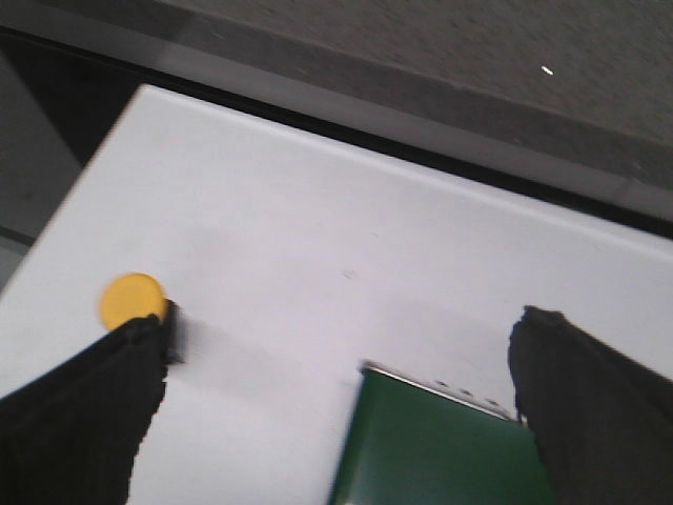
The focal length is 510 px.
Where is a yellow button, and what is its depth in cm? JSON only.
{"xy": [133, 299], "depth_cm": 29.1}
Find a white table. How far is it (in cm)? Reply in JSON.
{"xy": [315, 243], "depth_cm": 39.8}
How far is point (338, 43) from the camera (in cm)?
37.0
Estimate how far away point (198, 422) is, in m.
0.331
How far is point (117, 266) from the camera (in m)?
0.382
